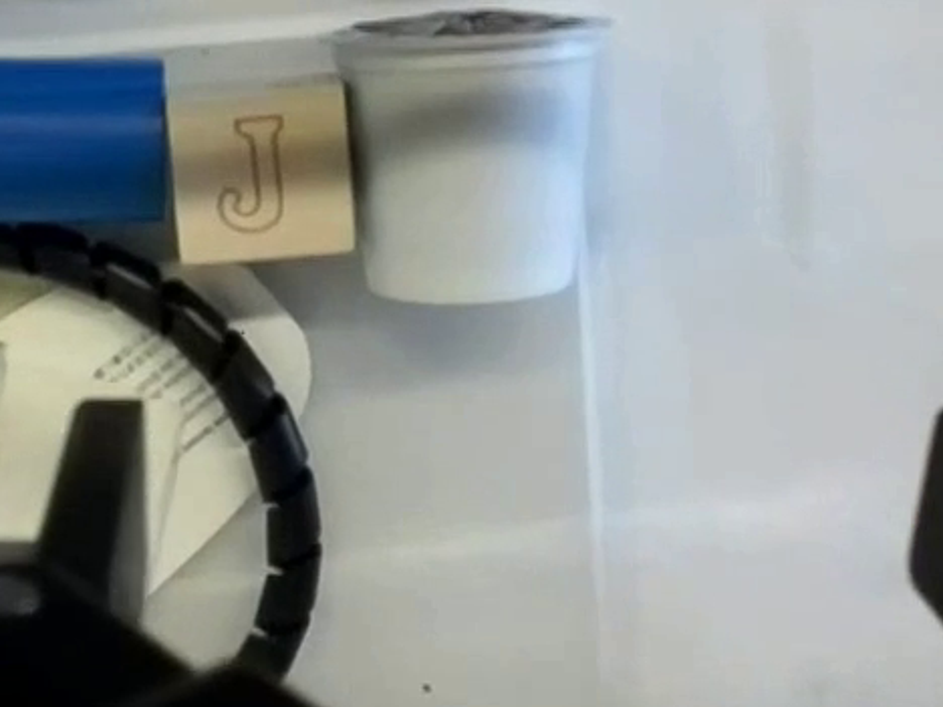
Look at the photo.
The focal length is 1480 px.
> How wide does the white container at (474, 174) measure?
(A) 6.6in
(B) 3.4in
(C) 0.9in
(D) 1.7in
D
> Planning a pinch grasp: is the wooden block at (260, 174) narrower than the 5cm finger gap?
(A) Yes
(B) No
A
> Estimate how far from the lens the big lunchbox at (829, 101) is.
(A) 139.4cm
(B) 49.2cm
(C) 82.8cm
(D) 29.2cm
D
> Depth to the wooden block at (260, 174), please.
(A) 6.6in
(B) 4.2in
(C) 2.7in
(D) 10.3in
D
